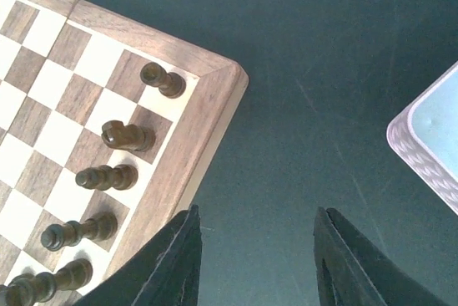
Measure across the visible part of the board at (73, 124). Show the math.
Actual size ≈ 19.3 cm
Endpoints: (12, 277), (118, 15)
Size in the image = √((118 - 12)² + (277 - 15)²) = 283 px
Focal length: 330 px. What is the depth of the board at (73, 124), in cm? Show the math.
Depth = focal length · actual size / size in the image = 330 · 19.3 / 283 = 22.5 cm
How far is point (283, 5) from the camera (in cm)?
23.6
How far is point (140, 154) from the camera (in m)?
0.211
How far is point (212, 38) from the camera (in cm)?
24.3
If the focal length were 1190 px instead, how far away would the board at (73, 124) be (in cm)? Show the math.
Depth = focal length · actual size / size in the image = 1190 · 19.3 / 283 = 81.2 cm
